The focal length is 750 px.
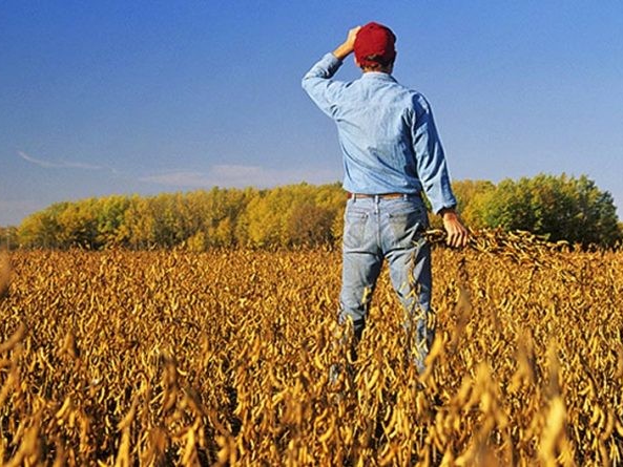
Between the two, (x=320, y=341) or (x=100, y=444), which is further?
(x=100, y=444)

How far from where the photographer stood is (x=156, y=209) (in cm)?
4442

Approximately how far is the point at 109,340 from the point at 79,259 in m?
7.35

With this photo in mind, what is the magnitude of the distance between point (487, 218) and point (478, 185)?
1286 centimetres

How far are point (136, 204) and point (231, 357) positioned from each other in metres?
45.5

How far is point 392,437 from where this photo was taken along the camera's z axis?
2.13 m

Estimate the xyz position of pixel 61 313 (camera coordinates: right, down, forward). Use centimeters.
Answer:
(-185, 59, 553)

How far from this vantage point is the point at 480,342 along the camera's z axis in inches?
122

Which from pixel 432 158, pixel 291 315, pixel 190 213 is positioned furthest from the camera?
pixel 190 213

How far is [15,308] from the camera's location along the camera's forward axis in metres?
4.31

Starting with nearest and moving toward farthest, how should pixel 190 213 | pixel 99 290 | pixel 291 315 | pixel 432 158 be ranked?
pixel 432 158 < pixel 291 315 < pixel 99 290 < pixel 190 213

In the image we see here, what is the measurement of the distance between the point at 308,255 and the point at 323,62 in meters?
8.25

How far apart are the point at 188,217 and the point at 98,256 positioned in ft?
99.8

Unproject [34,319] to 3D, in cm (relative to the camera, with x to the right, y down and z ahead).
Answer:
(-175, 54, 472)

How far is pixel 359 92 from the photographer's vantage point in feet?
12.5

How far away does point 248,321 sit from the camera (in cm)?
410

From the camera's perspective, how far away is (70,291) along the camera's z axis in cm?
717

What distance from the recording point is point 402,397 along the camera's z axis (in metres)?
2.34

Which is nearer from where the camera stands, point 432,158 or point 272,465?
point 272,465

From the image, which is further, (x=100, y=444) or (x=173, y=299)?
(x=173, y=299)

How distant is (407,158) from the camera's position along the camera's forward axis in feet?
12.2

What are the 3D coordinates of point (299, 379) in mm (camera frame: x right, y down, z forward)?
(-28, 359, 1838)

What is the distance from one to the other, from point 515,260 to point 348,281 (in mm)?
861
